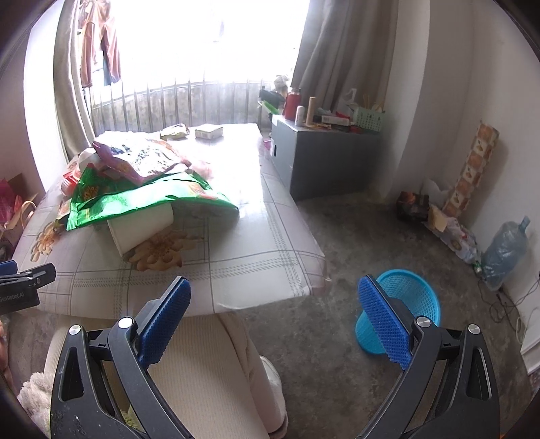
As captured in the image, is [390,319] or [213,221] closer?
[390,319]

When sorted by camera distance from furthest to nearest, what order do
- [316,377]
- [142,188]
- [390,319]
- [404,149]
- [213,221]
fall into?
[404,149] → [316,377] → [213,221] → [142,188] → [390,319]

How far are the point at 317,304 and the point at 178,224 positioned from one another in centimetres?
57.3

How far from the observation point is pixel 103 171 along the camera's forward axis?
0.715 feet

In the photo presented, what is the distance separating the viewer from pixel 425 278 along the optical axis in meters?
0.78

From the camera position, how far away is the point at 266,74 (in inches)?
69.39

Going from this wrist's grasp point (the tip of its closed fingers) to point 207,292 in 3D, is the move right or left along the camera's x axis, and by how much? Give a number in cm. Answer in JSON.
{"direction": "left", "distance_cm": 7.1}

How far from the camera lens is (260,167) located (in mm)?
403

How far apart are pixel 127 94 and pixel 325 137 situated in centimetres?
207.5

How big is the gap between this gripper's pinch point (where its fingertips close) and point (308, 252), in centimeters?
13.6

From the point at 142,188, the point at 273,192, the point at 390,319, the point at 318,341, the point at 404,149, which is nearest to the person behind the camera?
the point at 390,319

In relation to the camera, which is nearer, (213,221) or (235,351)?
(235,351)

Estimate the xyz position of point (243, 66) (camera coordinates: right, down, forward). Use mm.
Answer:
(-328, -1582, 1643)

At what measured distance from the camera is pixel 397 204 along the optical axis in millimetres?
1132

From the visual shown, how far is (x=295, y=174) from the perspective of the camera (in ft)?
3.40

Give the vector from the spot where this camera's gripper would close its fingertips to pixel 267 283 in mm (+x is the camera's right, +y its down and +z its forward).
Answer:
(-10, 26, 78)

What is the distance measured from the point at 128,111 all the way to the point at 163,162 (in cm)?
220.0

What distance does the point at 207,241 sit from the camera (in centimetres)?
24.7

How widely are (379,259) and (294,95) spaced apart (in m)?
0.94

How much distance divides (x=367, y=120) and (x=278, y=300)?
118.8cm

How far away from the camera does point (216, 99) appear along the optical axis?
181.7 cm

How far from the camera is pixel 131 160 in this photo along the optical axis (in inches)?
8.40

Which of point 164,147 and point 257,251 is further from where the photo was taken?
point 164,147

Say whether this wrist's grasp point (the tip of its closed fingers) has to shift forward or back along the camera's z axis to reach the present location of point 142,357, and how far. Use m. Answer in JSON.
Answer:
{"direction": "back", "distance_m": 0.079}

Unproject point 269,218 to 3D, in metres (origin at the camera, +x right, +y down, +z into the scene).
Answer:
(-0.009, -0.005, 0.286)

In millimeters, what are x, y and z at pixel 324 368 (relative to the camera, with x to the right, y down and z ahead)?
(147, 441, 504)

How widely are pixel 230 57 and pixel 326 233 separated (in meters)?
1.92
